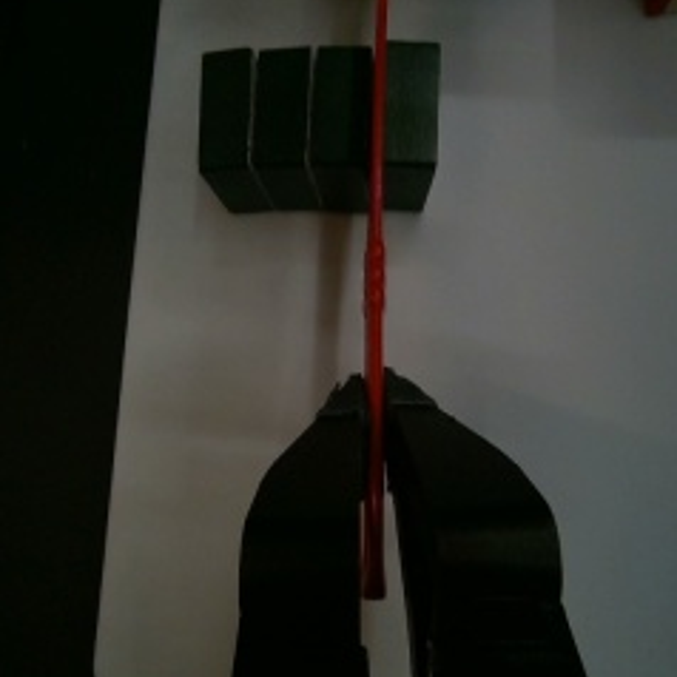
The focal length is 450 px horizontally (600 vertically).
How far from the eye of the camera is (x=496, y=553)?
0.070 m

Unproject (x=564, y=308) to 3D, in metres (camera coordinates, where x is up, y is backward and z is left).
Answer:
(0.009, -0.172, -0.088)

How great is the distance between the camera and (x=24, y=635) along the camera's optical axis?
0.607 feet

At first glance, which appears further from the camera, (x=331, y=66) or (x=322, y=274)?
(x=322, y=274)

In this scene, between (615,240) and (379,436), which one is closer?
(379,436)

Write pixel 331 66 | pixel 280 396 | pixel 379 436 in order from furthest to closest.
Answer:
pixel 280 396
pixel 331 66
pixel 379 436

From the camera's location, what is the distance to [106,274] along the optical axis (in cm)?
19.3

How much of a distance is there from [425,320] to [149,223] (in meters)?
0.121

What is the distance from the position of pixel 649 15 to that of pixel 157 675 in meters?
0.280

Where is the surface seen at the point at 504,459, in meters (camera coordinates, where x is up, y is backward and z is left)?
(-0.018, -0.086, -0.033)

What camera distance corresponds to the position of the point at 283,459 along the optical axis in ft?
0.305

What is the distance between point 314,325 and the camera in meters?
0.182

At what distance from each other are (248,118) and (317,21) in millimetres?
66

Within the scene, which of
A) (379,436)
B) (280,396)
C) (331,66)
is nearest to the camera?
(379,436)

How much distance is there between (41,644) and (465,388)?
192 mm

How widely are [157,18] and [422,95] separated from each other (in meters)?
0.130

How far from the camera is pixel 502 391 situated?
172 mm

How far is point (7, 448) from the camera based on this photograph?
0.192 m

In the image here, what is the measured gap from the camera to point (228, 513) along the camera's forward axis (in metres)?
0.179

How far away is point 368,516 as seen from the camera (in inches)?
4.30

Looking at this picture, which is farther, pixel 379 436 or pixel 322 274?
pixel 322 274

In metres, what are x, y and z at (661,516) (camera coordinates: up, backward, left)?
(-0.050, -0.163, -0.121)

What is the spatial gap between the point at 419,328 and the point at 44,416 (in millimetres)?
162
